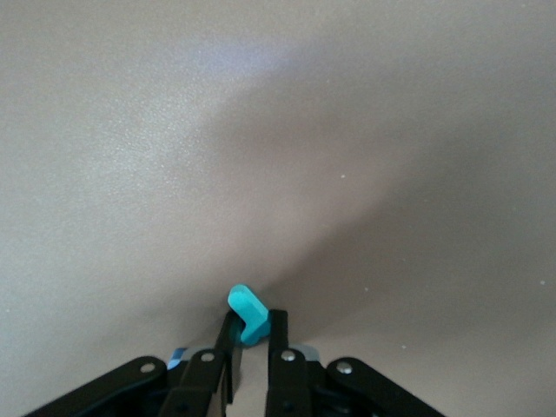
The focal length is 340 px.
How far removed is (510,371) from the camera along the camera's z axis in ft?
0.54

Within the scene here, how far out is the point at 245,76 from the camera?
135 millimetres

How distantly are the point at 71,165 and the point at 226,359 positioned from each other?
0.10 metres

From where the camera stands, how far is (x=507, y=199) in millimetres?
145

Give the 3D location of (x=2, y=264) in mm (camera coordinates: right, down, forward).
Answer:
(-128, 25, 154)

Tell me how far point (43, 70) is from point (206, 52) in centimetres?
6.7

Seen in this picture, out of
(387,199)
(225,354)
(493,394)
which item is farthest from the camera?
(493,394)

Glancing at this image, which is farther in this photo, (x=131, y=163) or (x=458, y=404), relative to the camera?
(x=458, y=404)

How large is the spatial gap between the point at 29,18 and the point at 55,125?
41 mm

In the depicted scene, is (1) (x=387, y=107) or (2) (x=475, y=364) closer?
(1) (x=387, y=107)

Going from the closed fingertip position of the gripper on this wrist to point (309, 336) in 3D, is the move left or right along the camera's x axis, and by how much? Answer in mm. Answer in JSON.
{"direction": "right", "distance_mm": 25}

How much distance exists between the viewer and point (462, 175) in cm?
14.3

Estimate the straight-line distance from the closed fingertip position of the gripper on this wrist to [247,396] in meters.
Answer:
0.04

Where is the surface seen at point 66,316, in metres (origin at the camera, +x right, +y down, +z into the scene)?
(-0.102, 0.051, 0.159)

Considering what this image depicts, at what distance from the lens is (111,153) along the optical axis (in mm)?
142

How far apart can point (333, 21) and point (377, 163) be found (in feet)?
0.19

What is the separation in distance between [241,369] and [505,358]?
12.9 centimetres

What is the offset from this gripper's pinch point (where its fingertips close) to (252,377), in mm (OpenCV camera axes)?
(-3, 23, 1)

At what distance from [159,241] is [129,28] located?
0.09m

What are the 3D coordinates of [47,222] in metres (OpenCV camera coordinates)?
(-0.104, 0.006, 0.149)

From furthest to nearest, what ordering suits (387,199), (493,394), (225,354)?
(493,394), (387,199), (225,354)

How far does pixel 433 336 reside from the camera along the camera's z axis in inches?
6.30

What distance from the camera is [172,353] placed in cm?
16.3

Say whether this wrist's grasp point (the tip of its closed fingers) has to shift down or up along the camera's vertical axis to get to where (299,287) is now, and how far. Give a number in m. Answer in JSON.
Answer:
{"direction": "up", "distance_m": 0.024}

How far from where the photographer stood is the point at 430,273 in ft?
0.50

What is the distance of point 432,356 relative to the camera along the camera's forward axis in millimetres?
162

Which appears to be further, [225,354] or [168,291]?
[168,291]
